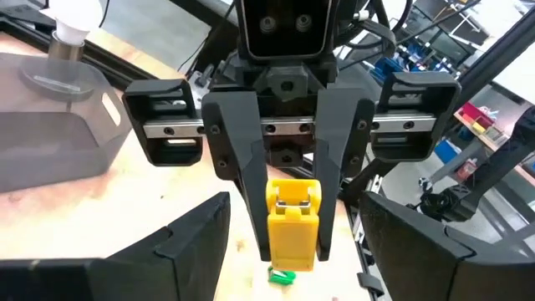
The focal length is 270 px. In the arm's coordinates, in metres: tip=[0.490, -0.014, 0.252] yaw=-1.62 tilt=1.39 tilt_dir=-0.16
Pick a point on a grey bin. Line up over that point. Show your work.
Grey bin: pixel (63, 130)
Where the gripper would land: below the image
Offset right in the image ≈ -0.199 m
Offset up in the image ≈ 0.240 m
Image right, in the arm's axes = (cos(yaw), sin(yaw)) = (cos(-1.62), sin(-1.62)) = (-0.049, -0.999)
Image up, in the arm's axes = (-sin(yaw), cos(yaw)) = (0.999, -0.049)
Move = offset right · image right + offset up · image up = -0.199 · (-0.049, -0.999) + 0.240 · (0.999, -0.049) = (0.250, 0.187) m
Target = tip + move = (0.490, -0.014) + (0.250, 0.187) = (0.740, 0.173) m
Distance to move = √(0.250² + 0.187²) = 0.312 m
Lined up already (within 0.02 m)? 0.312 ≥ 0.02, so no
